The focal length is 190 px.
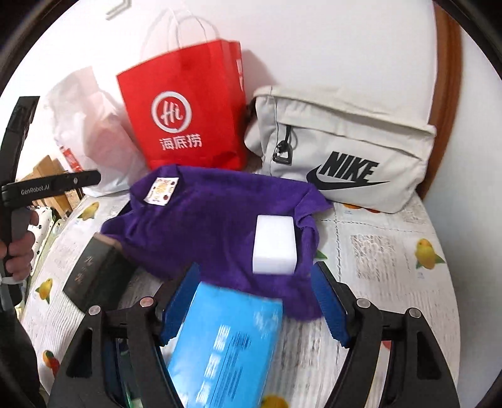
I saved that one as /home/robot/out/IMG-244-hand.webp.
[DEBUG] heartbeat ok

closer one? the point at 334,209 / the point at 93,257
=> The point at 93,257, it seems.
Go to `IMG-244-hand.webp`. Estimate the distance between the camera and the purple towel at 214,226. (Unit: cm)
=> The depth is 30 cm.
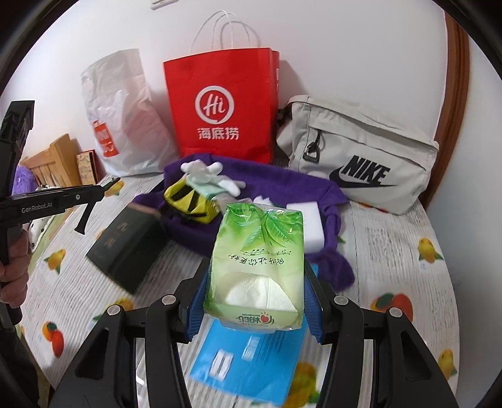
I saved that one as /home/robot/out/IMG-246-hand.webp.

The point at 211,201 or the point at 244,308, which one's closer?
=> The point at 244,308 is nearer.
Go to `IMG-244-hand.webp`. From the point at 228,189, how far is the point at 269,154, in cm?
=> ~10 cm
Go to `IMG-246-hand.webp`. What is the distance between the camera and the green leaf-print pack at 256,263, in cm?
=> Roughly 10 cm.
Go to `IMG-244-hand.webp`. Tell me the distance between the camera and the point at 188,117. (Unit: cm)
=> The camera is 30 cm from the point at 188,117.
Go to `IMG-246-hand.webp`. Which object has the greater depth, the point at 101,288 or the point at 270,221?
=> It would be the point at 101,288.
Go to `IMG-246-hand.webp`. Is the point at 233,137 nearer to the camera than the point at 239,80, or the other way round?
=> The point at 239,80 is nearer the lens.
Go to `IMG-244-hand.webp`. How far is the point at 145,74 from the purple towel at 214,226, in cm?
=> The distance is about 31 cm.
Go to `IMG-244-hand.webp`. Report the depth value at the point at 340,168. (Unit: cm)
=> I'd say 27 cm.
